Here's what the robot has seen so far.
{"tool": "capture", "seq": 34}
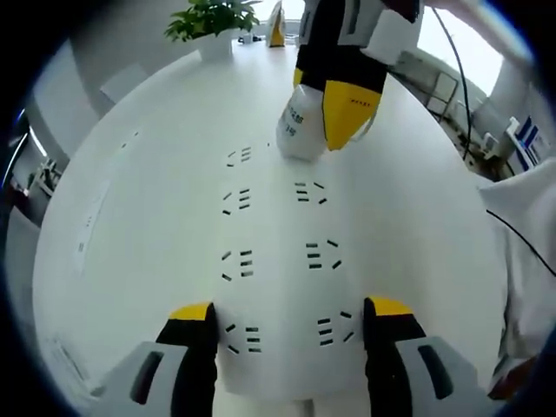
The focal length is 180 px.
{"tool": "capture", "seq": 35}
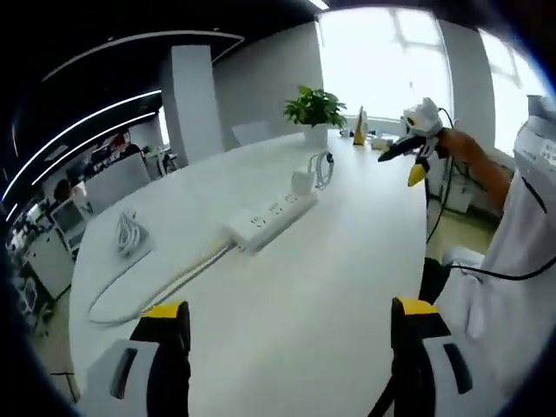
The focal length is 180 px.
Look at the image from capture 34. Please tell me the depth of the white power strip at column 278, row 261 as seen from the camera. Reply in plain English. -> The scene depth at the white power strip at column 278, row 261 is 99 mm.
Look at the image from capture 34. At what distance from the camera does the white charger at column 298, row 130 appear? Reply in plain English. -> Measured from the camera, the white charger at column 298, row 130 is 113 mm away.
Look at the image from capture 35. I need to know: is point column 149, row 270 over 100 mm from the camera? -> yes
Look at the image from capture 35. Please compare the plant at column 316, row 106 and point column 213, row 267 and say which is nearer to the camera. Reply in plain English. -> Of the plant at column 316, row 106 and point column 213, row 267, the one in front from the camera's view is point column 213, row 267.
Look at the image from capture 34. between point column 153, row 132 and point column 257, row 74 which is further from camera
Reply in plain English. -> Measured from the camera, the farther of point column 153, row 132 and point column 257, row 74 is point column 257, row 74.
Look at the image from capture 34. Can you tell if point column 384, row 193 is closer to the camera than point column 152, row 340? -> no
